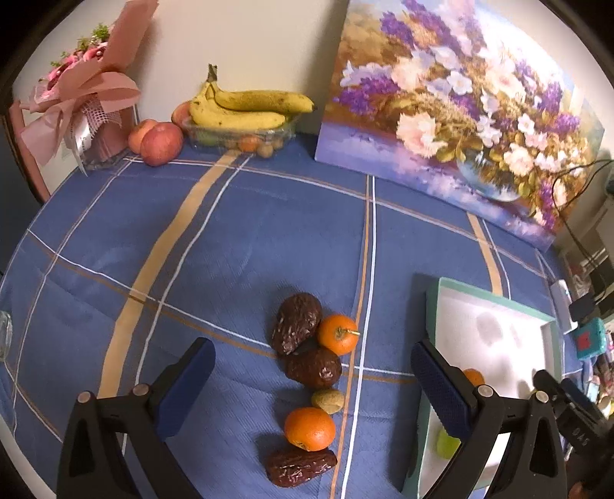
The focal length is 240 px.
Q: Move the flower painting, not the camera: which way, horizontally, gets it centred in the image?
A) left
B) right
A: A
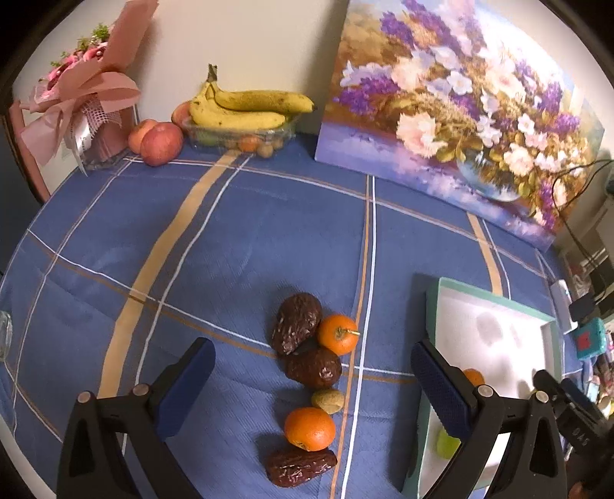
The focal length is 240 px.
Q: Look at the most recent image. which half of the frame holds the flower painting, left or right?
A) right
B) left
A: A
